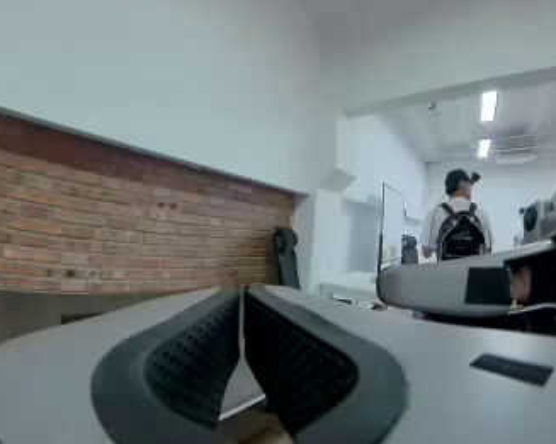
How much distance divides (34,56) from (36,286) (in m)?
0.90

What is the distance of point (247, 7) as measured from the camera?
4.400 ft

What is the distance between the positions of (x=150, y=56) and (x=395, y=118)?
12.681ft

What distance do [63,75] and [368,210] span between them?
2980 mm

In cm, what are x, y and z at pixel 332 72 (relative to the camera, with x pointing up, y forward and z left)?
(128.1, 199.2, -51.6)

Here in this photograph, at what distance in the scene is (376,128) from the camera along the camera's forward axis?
311.7 cm

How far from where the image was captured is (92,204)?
3.053ft

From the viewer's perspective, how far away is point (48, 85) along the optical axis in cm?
61.1

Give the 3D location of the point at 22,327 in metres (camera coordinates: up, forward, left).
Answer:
(-0.359, 0.535, 0.709)

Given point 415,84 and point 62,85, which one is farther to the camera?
point 415,84

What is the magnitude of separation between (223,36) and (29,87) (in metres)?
1.08

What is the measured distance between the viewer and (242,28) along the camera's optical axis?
4.346 feet

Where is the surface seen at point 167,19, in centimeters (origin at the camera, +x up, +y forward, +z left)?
(98.2, 92.6, 53.0)

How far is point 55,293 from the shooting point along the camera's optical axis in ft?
2.74

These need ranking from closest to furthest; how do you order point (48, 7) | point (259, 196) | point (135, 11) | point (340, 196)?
1. point (48, 7)
2. point (135, 11)
3. point (259, 196)
4. point (340, 196)

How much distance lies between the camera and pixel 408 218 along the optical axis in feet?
14.56

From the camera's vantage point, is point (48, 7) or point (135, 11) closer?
point (48, 7)

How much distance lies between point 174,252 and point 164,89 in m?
0.82

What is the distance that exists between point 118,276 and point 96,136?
0.63 meters

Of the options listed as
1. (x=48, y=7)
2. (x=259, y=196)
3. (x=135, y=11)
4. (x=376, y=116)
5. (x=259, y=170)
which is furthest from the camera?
(x=376, y=116)

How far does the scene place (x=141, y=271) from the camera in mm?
1143

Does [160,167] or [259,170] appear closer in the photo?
[160,167]

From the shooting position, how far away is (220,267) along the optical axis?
151.9 cm
